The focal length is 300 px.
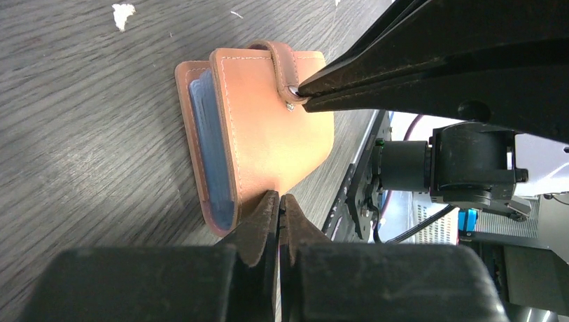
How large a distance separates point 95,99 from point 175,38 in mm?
42

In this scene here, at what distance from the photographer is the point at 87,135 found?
90mm

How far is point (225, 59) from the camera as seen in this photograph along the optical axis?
0.110m

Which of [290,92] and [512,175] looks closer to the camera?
[290,92]

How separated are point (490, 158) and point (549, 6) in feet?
0.908

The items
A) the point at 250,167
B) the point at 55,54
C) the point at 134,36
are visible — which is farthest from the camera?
the point at 250,167

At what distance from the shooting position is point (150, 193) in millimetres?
110

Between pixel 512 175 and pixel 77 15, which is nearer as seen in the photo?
pixel 77 15

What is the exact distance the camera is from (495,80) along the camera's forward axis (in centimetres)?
7.9

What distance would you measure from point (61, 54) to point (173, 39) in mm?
42

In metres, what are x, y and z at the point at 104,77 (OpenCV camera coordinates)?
(-0.057, -0.026, 0.094)

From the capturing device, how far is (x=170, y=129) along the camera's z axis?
0.117 metres

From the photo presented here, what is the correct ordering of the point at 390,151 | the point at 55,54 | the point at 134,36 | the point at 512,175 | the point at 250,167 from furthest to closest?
the point at 390,151 > the point at 512,175 > the point at 250,167 > the point at 134,36 > the point at 55,54

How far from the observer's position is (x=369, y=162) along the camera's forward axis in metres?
0.349

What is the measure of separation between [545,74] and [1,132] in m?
0.129

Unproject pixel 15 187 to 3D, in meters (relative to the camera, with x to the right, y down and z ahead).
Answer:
(-0.068, 0.007, 0.075)

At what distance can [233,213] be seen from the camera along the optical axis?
123mm

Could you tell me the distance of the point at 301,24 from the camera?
21.6 centimetres

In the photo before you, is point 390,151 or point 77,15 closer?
point 77,15

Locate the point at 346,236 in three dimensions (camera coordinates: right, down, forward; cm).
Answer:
(6.3, 7.8, 31.1)

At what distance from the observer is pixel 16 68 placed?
7.5cm

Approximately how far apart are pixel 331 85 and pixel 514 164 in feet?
0.840

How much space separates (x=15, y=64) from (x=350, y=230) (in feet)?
0.969
